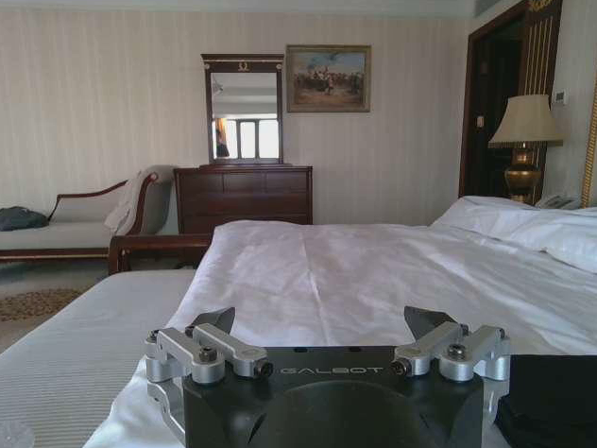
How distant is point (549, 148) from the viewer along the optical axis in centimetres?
256.5

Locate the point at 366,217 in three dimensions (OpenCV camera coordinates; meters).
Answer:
(0.683, -0.062, 3.776)

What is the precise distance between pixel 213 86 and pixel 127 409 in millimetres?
3363

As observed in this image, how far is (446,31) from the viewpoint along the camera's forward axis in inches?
140.24

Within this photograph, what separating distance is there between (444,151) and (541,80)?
3.920 ft

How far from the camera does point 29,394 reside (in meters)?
0.742

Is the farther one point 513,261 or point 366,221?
point 366,221

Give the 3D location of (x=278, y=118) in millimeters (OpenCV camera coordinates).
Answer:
(-188, -982, 3499)

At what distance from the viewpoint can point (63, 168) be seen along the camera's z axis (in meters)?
3.456

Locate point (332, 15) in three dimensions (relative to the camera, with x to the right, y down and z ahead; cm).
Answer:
(31.9, -192.3, 345.3)

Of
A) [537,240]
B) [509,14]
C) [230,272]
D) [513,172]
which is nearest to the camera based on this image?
[230,272]

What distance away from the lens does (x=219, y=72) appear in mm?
3400

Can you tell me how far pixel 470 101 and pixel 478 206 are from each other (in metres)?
2.432

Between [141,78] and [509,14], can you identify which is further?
[141,78]

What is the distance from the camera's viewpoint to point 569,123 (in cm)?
238.1

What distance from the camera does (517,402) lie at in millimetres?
454

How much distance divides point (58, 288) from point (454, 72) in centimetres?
393.8

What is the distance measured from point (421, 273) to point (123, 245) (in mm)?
1329

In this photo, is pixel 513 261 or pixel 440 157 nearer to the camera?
pixel 513 261

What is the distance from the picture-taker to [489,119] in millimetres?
3539

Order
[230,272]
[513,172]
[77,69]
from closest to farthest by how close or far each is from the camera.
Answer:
[230,272] → [513,172] → [77,69]

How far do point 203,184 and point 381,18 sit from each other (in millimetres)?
2262

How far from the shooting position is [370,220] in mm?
3783
